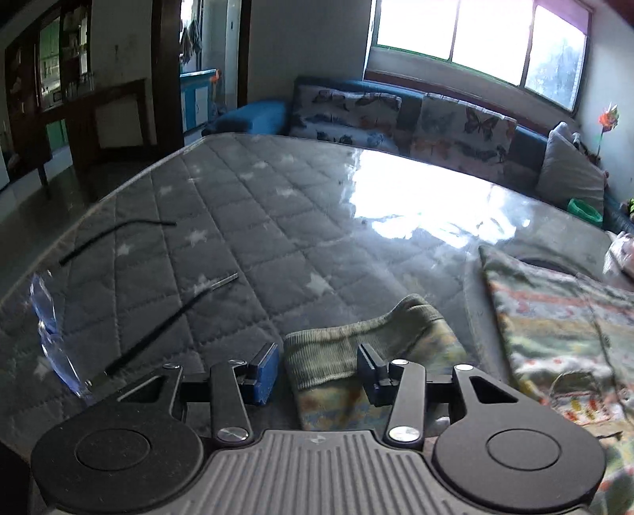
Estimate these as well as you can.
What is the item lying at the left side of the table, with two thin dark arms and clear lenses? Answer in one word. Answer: Glasses
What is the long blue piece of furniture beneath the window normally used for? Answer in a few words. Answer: Sitting or lounging on
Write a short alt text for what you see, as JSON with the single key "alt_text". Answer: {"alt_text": "A robot gripper over a grey star-patterned quilted tabletop with glasses and patterned fabric on it, and a blue sofa by a window behind."}
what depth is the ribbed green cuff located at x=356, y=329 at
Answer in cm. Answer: 18.3 cm
